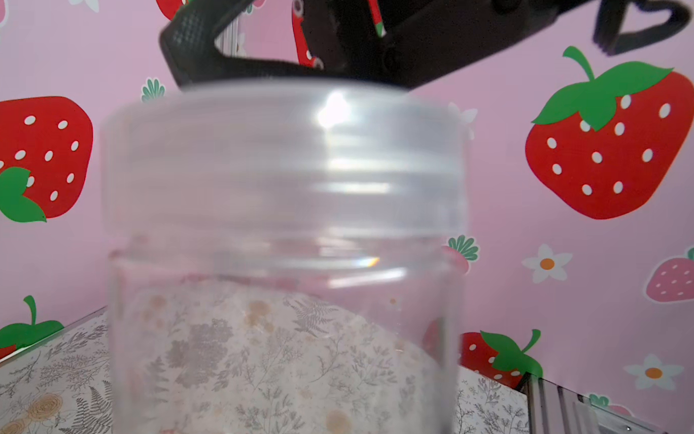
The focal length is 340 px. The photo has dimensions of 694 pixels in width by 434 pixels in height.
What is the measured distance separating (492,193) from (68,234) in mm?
696

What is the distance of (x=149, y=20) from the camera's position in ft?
1.859

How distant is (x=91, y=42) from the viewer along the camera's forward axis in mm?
483

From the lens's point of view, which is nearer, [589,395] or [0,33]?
[0,33]

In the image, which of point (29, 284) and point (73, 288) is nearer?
point (29, 284)

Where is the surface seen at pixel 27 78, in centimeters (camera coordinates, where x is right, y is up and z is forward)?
(-43.3, 17.9, 41.3)

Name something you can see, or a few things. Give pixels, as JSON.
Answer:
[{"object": "clear plastic jar", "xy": [283, 270]}]

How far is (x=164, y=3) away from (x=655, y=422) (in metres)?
1.030

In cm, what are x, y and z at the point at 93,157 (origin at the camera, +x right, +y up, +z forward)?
(-42.1, 9.5, 51.1)

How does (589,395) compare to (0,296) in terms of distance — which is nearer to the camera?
(0,296)

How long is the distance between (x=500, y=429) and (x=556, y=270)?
245 mm

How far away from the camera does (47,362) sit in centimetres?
42.1

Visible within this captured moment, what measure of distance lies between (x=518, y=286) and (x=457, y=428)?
0.244 m

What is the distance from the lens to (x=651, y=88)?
52.2cm

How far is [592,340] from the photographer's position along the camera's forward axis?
1.989ft

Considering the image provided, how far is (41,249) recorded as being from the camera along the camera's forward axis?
1.489 ft

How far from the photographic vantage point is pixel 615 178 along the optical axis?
1.810 feet

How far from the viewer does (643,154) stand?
53.8 centimetres
